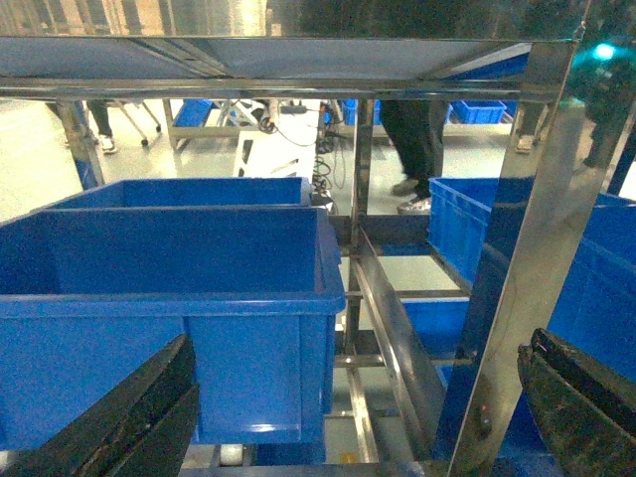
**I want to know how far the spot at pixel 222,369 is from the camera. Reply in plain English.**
The range from the camera to the spot at pixel 222,369 is 37.6 cm.

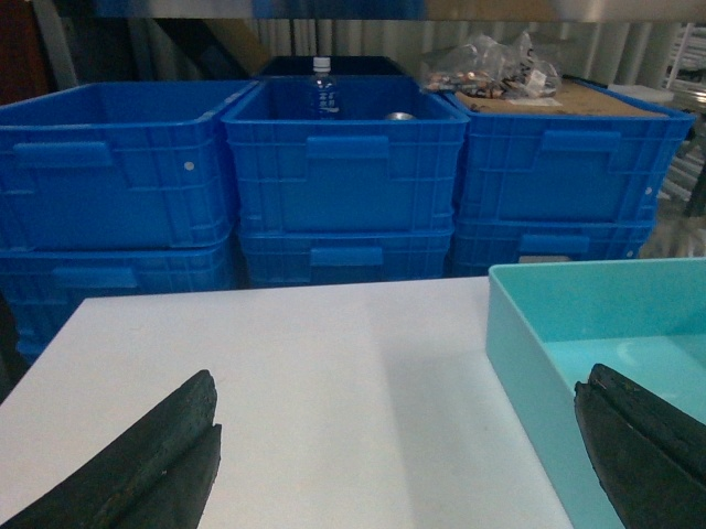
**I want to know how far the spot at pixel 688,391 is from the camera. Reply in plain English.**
The range from the camera to the spot at pixel 688,391 is 43.8 cm.

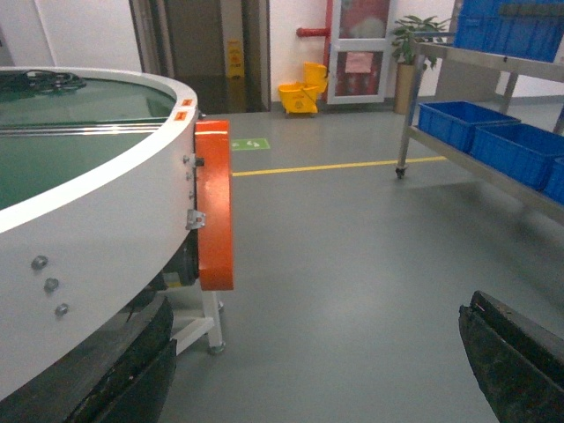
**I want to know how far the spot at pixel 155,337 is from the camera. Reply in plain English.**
The range from the camera to the spot at pixel 155,337 is 8.8 cm.

